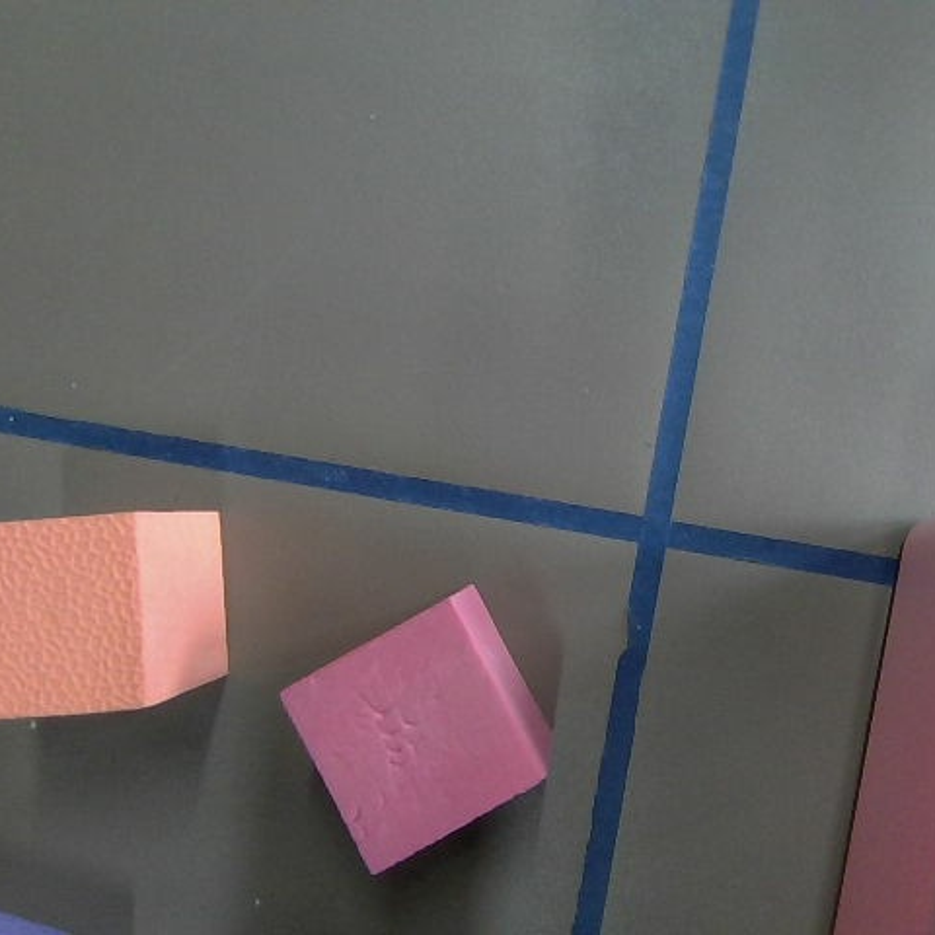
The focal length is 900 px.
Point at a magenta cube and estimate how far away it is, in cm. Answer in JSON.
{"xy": [421, 729], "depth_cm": 27.1}
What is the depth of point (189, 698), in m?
0.333
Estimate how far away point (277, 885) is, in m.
0.329
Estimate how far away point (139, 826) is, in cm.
33.3
